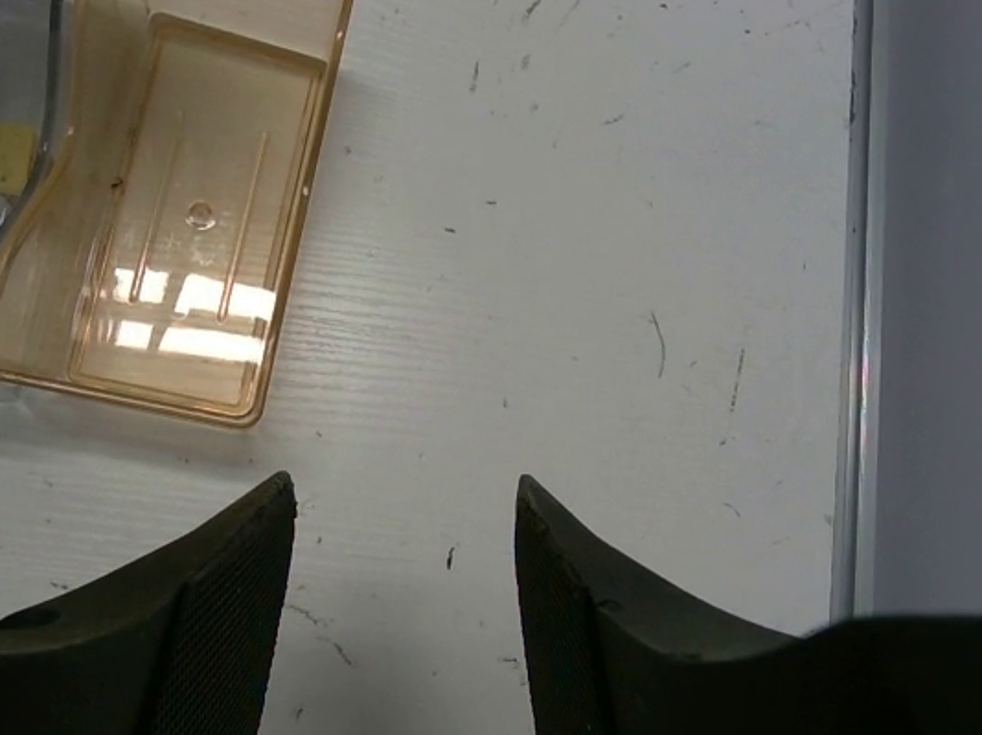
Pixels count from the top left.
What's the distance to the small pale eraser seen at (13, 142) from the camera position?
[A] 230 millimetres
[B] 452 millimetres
[A] 230 millimetres
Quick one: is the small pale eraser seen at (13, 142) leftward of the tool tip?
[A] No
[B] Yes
[B] Yes
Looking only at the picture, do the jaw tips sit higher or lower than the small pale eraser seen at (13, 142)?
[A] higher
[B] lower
[B] lower
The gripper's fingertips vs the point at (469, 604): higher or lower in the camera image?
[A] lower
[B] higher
[B] higher
